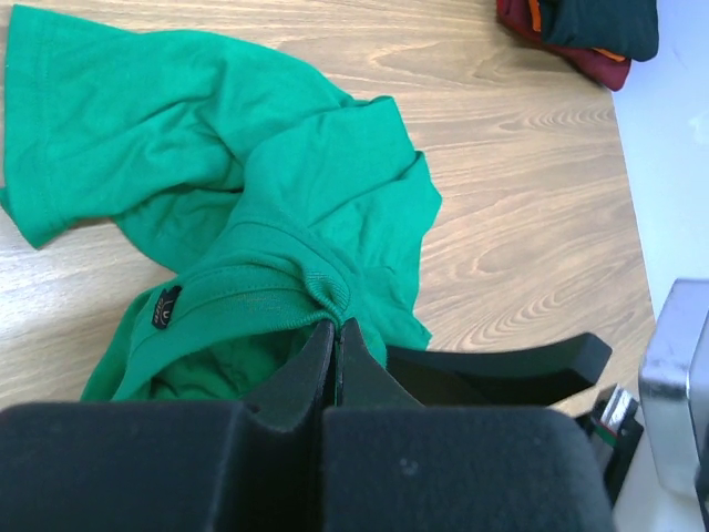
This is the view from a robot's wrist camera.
Along the optical axis, what's the offset from the spot at pixel <208, 305> to the spot at pixel <537, 144>?

Roughly 365 mm

Give me the range from the camera to the spot at pixel <41, 142>.

Roughly 242 mm

Which is closest to the camera between the spot at pixel <6, 253> and the spot at pixel <540, 109>?

The spot at pixel <6, 253>

depth from camera for the spot at pixel <394, 258>

Roughly 359 mm

How far is the spot at pixel <394, 258> away from the spot at pixel <537, 144>?

Roughly 288 mm

At what distance from the camera does the spot at pixel <646, 135> appear?

Roughly 635 mm

